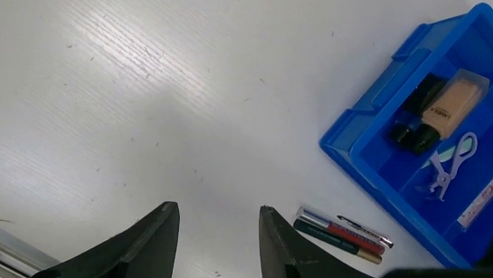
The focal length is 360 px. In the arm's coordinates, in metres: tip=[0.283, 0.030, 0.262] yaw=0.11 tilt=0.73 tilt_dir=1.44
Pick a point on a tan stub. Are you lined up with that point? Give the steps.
Tan stub: pixel (452, 100)
Spot straight below the gripper: (178, 146)
Offset right in the image: about 0.277 m
Offset up in the image: about 0.051 m
Image right, in the arm's axes = (cos(yaw), sin(yaw)) = (cos(0.11), sin(0.11)) = (0.994, 0.110)
Image up, in the arm's axes = (-sin(yaw), cos(yaw)) = (-0.110, 0.994)
Move = offset right * image right + offset up * image up = 0.277 * (0.994, 0.110) + 0.051 * (-0.110, 0.994) = (0.270, 0.081) m
New position = tip + move = (0.283, 0.030) + (0.270, 0.081) = (0.553, 0.111) m
Distance to move = sqrt(0.270^2 + 0.081^2) = 0.282 m
Lined up (within 0.02 m)? 0.282 >= 0.02, so no
